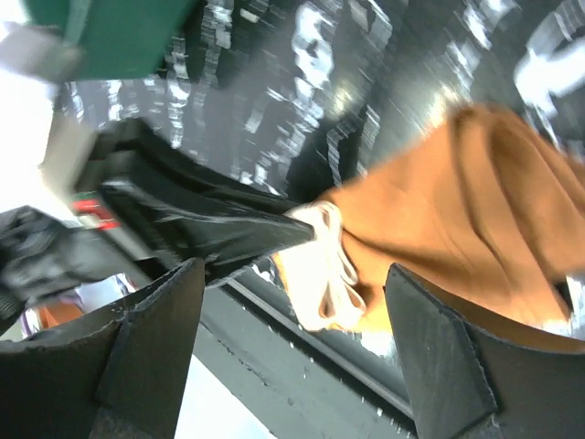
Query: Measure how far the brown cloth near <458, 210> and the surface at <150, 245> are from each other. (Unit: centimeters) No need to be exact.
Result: About 15 centimeters
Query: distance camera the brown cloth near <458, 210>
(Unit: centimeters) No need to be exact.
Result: About 16 centimeters
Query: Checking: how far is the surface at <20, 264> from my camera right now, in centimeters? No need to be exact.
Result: About 20 centimeters
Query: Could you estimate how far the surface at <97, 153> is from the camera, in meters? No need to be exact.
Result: About 0.17 meters
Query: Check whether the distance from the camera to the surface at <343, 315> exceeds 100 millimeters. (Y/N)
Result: Y
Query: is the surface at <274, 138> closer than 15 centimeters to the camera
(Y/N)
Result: N
